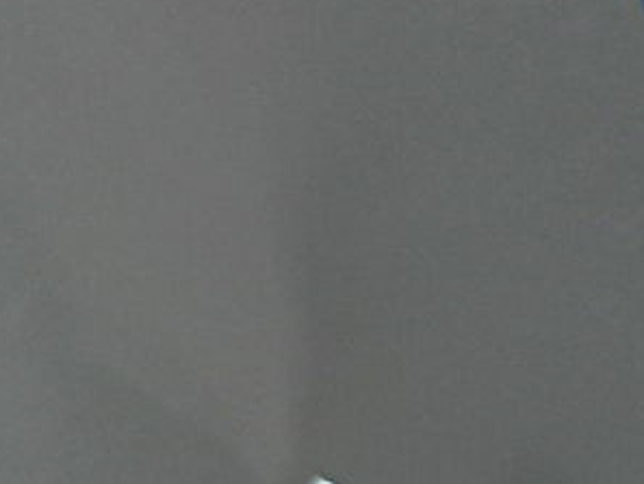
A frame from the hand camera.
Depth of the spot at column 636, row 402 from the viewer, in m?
That's 0.214 metres.
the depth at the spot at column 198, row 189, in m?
It's about 0.202 metres away.
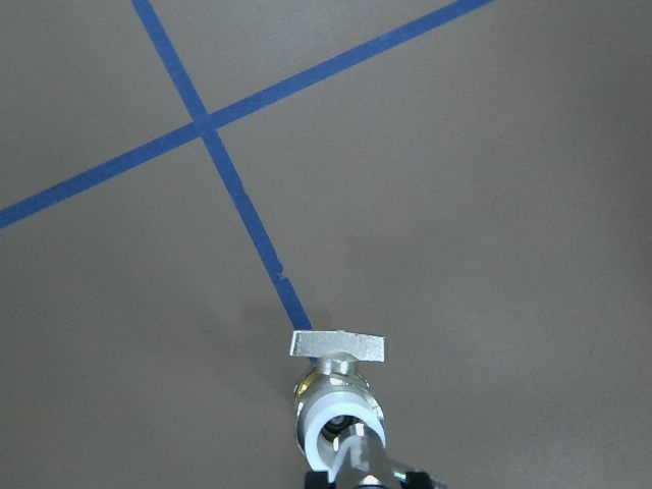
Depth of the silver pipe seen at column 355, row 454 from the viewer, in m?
That's 0.158 metres.
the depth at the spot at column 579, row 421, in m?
It's about 0.293 metres away.
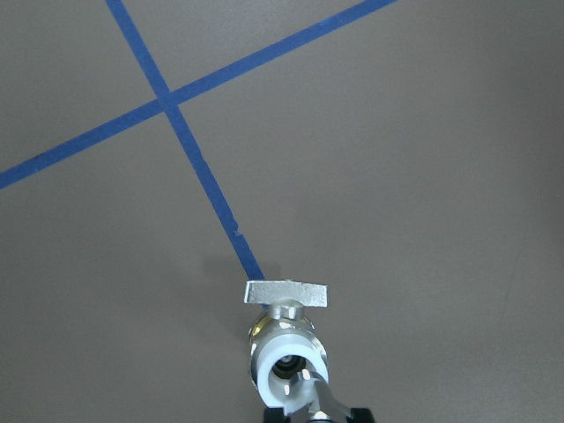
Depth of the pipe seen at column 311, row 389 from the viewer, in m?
That's 0.165 metres.
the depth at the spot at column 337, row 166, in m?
It's about 0.287 metres away.
